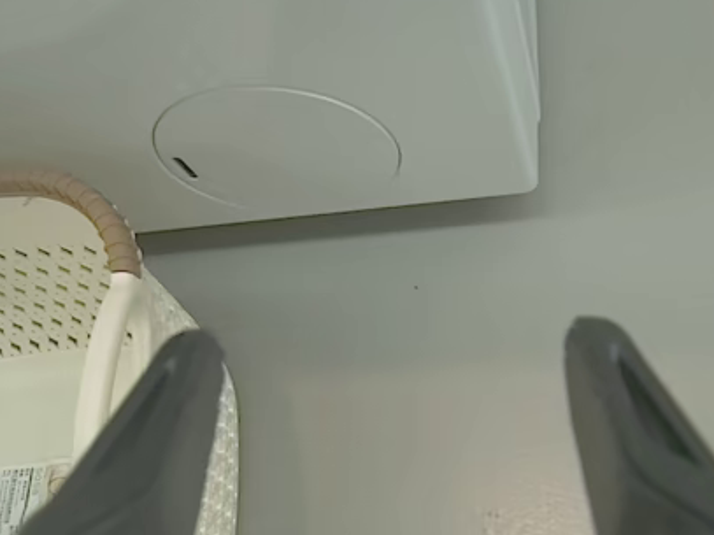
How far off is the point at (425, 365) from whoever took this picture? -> 402mm.
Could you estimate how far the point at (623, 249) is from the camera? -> 390mm.
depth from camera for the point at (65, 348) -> 462mm.
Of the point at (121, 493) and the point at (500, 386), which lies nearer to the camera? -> The point at (121, 493).
